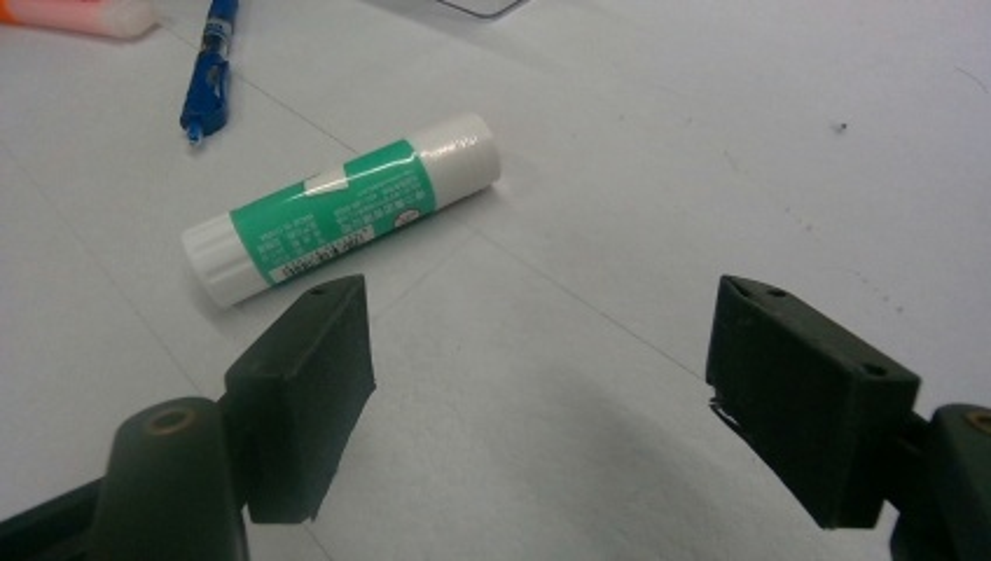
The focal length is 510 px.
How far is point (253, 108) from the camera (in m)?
0.22
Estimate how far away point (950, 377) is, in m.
0.13
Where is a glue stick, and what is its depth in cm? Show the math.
Location: (342, 206)
Edge pixels: (195, 273), (494, 141)
Apparent size = √((494 - 195)² + (273 - 141)²) = 327 px
Actual size ≈ 9.7 cm
Depth = focal length · actual size / apparent size = 510 · 9.7 / 327 = 15.1 cm
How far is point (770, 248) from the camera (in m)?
0.16
